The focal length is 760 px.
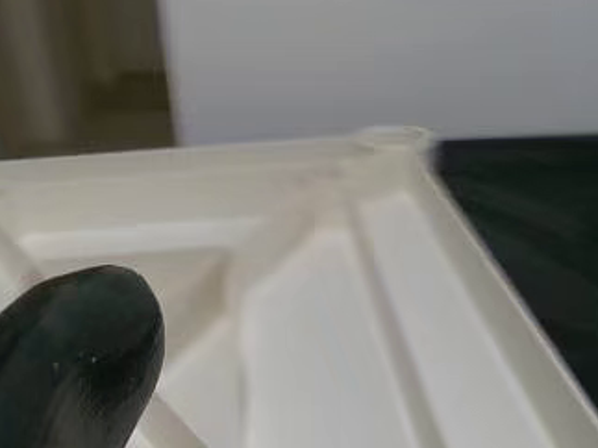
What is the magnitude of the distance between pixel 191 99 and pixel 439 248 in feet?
0.940

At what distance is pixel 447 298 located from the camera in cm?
35.2

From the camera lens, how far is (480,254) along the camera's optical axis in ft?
1.152

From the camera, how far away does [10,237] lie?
418 mm

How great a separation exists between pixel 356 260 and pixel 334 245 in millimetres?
28

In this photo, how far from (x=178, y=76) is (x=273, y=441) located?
0.383 metres

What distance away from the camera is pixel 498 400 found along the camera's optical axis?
282 millimetres

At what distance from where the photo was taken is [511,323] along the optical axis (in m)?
0.306

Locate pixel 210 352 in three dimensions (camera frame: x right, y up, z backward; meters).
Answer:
(-0.039, -0.057, -0.332)

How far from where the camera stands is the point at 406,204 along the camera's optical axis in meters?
0.442

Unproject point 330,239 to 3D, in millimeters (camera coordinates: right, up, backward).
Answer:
(18, -9, -429)

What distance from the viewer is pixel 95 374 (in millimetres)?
77

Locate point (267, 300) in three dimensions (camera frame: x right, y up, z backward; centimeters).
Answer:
(-1.5, -3.8, -37.1)

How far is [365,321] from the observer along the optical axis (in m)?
0.346

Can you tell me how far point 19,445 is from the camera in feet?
0.206
